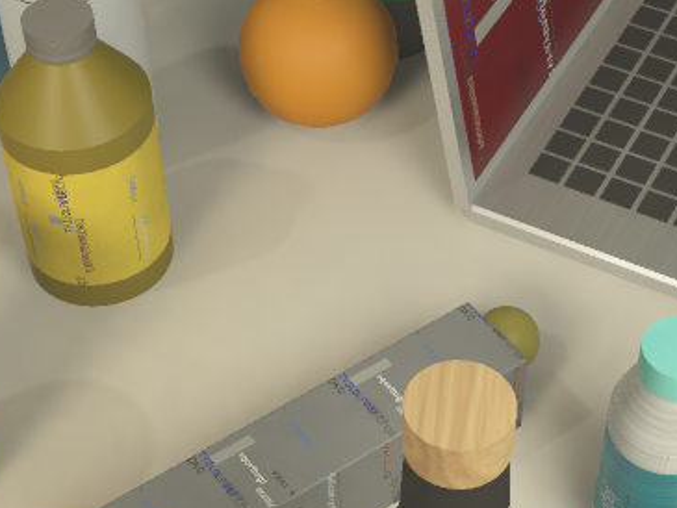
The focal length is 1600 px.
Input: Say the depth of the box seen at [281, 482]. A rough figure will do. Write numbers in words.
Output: Six hundred twenty-four millimetres
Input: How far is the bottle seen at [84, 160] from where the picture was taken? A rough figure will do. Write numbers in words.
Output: Six hundred eighty-four millimetres
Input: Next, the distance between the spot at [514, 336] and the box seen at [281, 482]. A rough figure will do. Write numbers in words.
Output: One hundred thirty-five millimetres
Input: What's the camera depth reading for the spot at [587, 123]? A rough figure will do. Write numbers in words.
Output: Eight hundred eleven millimetres
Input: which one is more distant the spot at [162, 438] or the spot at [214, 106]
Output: The spot at [214, 106]
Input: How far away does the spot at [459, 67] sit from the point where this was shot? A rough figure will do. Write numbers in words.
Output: Seven hundred thirty-two millimetres
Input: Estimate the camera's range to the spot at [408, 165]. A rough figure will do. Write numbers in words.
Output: Eight hundred twelve millimetres
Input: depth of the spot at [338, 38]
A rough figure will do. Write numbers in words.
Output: Seven hundred seventy-nine millimetres
